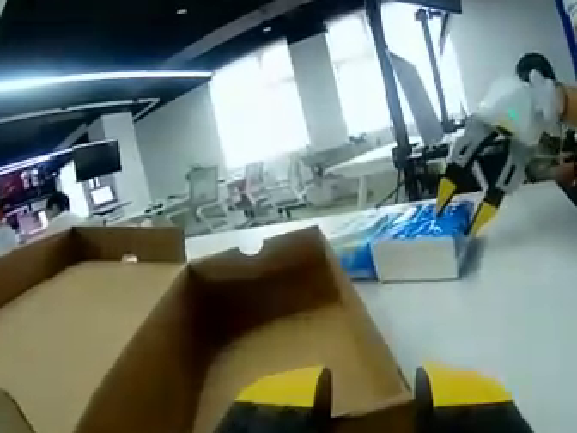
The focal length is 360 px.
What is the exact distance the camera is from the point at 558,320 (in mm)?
226

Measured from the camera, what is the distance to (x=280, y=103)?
4890 mm

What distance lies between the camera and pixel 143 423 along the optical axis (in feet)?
0.626

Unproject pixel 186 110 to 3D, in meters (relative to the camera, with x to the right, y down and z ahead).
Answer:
(-1.729, -1.687, 5.599)

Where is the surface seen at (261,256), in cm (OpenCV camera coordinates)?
(-2.9, 4.2, 38.3)

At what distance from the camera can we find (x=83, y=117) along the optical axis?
5.360 metres

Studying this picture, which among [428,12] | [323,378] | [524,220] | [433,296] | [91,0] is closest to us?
[323,378]

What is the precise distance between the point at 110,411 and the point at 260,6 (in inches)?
179.32

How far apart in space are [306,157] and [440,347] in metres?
4.489

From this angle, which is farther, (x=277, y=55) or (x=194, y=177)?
(x=277, y=55)

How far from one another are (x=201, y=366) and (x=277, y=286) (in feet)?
0.399

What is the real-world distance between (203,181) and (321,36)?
2.572 m

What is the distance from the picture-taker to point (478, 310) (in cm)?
29.2

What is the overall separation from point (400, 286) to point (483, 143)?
0.639ft

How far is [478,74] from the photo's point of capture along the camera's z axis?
353.8cm

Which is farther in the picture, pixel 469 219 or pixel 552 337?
pixel 469 219

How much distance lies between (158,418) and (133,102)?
19.856 ft

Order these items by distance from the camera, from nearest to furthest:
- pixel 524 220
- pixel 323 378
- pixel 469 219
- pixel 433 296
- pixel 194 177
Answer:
pixel 323 378, pixel 433 296, pixel 469 219, pixel 524 220, pixel 194 177

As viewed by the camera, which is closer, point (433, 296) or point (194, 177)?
point (433, 296)

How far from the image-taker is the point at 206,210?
11.306ft

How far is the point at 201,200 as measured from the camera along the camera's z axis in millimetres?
3477

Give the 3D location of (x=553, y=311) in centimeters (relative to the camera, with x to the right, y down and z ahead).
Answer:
(22.1, 8.5, 23.9)

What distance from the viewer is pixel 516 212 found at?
50.6 centimetres
